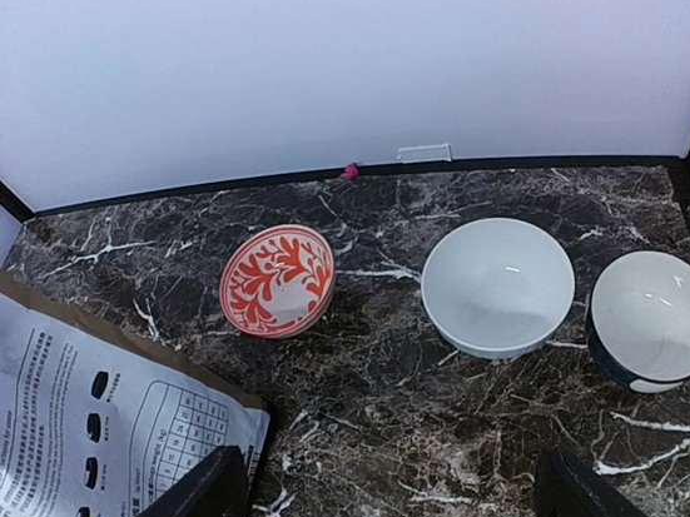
In the gripper's forward direction, the gap from the tips to the plain white bowl at x=496, y=286 measures 251 mm.
The lateral correction needed for the red patterned bowl at x=277, y=284 is to the left.
Taken left-right from the claw, the plain white bowl at x=496, y=286 is located 91 mm right.
